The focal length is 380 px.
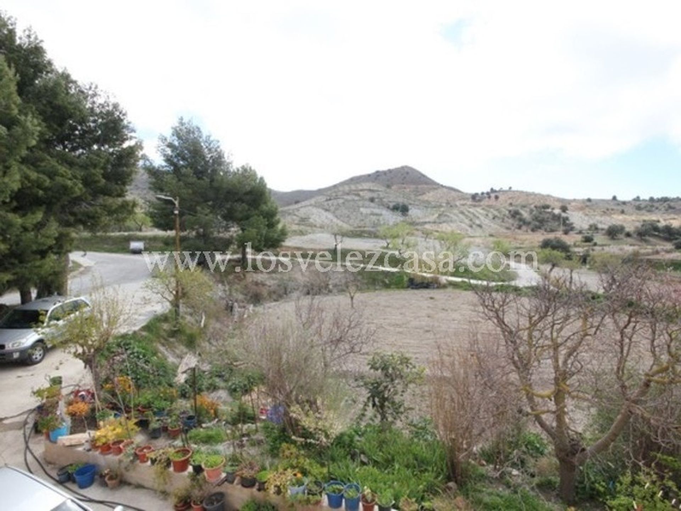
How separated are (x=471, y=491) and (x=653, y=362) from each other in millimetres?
3496

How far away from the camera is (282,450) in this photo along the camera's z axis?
22.5 feet

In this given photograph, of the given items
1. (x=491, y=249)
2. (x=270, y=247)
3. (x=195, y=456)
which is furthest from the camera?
(x=491, y=249)

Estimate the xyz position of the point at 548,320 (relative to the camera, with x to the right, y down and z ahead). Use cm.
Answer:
(408, 127, 746)

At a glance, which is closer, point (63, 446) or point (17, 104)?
point (63, 446)

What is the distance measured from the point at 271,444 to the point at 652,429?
6.70 metres

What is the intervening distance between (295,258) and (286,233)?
867cm

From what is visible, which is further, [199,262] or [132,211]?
[199,262]

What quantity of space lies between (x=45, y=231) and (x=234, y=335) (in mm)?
6754

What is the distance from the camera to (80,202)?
14828 millimetres

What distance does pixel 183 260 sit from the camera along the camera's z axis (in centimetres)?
2517

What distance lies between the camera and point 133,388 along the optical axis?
9234 mm

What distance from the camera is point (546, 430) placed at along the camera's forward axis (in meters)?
6.22

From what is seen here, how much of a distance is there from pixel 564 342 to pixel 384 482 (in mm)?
3555

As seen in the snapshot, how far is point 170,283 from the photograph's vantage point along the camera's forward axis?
15.8m

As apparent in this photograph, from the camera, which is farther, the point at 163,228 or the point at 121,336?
the point at 163,228

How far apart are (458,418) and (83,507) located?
5498 mm

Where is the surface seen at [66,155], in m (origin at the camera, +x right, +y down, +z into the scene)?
(-9.95, -3.61, 13.78)

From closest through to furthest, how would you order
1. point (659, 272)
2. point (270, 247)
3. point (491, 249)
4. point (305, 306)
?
point (659, 272) < point (305, 306) < point (270, 247) < point (491, 249)

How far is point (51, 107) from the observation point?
524 inches

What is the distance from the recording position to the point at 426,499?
18.9ft

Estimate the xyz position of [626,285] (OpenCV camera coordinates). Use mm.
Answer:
(4396, 456, 5840)

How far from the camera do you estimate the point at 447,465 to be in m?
6.72
